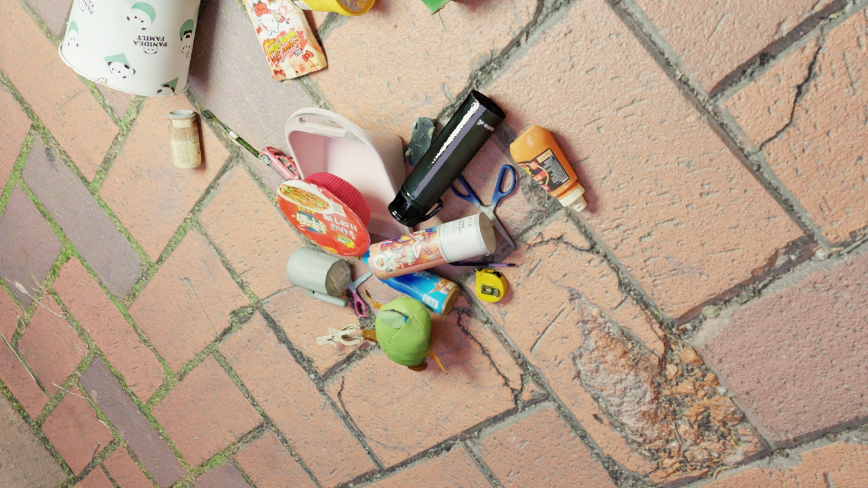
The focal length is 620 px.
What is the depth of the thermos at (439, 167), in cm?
101.7
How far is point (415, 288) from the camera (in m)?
1.133
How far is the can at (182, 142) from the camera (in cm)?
132.7
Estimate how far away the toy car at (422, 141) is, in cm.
105.8
